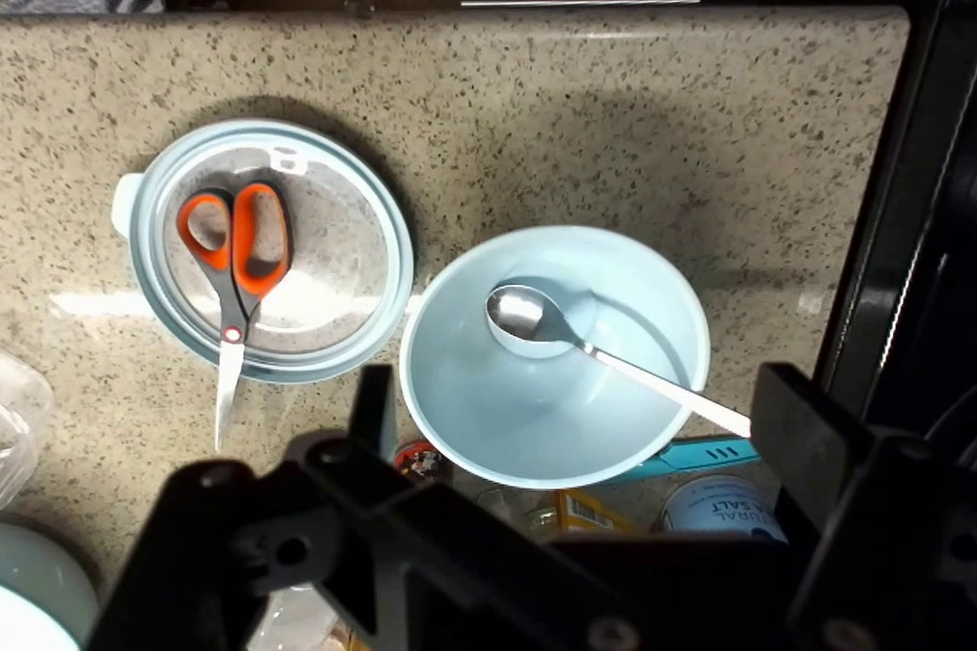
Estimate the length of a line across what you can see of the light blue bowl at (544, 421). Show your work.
Actual span ≈ 18.1 cm
Opposite edges: (400, 357), (708, 357)
Apparent span = 708 - 400 = 308 px
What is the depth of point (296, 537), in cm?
11.3
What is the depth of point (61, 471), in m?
0.546
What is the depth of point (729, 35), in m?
0.384
